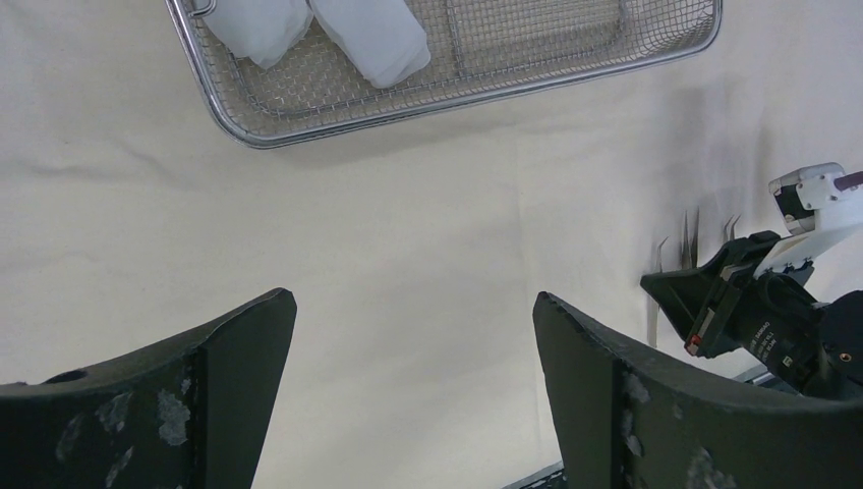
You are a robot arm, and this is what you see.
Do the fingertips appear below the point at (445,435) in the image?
No.
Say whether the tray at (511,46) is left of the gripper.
no
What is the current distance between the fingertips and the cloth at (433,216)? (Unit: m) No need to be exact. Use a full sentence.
The distance separating the cloth at (433,216) from the fingertips is 0.19 metres.
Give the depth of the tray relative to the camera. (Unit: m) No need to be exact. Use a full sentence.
In camera coordinates, the tray has a depth of 0.33 metres.
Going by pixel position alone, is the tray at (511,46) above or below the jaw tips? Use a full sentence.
In the 2D image, the tray at (511,46) is above the jaw tips.
